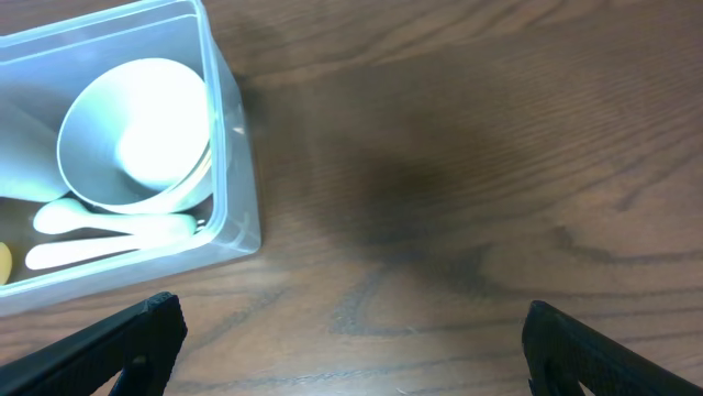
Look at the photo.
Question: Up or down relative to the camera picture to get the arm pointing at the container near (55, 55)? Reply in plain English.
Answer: Shift up.

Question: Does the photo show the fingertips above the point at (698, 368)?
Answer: Yes.

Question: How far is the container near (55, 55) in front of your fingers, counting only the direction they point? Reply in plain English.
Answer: 8.2 inches or so.

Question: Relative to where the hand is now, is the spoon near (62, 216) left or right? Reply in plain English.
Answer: It's left for the spoon near (62, 216).

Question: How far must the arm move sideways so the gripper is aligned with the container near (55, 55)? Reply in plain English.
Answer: Roughly 8.6 inches to the left for the container near (55, 55).

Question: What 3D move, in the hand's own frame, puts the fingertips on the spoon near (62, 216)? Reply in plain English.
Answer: The fingertips will meet the spoon near (62, 216) after a gripper-frame move of 9.5 inches to the left, 2.6 inches down and 7.4 inches forward.

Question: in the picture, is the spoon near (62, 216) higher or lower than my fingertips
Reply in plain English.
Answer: The spoon near (62, 216) is higher in the picture.

